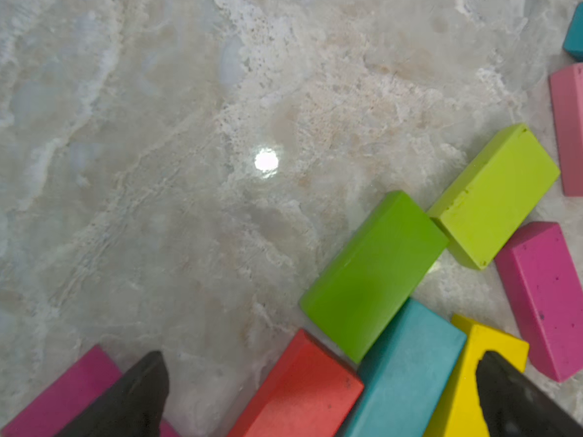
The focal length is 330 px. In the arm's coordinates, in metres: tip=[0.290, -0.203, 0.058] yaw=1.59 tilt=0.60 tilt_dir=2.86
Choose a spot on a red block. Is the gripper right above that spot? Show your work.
Red block: pixel (293, 403)
Spot straight below the gripper: (305, 320)
Offset right in the image ~ -0.004 m
Offset up in the image ~ -0.026 m
Image right, in the arm's axes = (cos(yaw), sin(yaw)) = (cos(1.59), sin(1.59)) = (-0.019, 1.000)
Image up, in the arm's axes = (-sin(yaw), cos(yaw)) = (-1.000, -0.019)
Move = offset right * image right + offset up * image up = -0.004 * (-0.019, 1.000) + (-0.026) * (-1.000, -0.019) = (0.026, -0.004) m
Goal = tip + move = (0.290, -0.203) + (0.026, -0.004) = (0.316, -0.207) m
Distance to move = sqrt(0.026**2 + (-0.004)**2) = 0.026 m
Lined up (within 0.02 m)? 0.026 >= 0.02, so no
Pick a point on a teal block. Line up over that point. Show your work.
Teal block: pixel (406, 382)
Spot straight below the gripper: (305, 320)
Offset right in the image ~ 0.042 m
Offset up in the image ~ -0.024 m
Image right, in the arm's axes = (cos(yaw), sin(yaw)) = (cos(1.59), sin(1.59)) = (-0.019, 1.000)
Image up, in the arm's axes = (-sin(yaw), cos(yaw)) = (-1.000, -0.019)
Move = offset right * image right + offset up * image up = 0.042 * (-0.019, 1.000) + (-0.024) * (-1.000, -0.019) = (0.023, 0.042) m
Goal = tip + move = (0.290, -0.203) + (0.023, 0.042) = (0.313, -0.161) m
Distance to move = sqrt(0.023**2 + 0.042**2) = 0.048 m
Lined up already (within 0.02 m)? 0.048 >= 0.02, so no
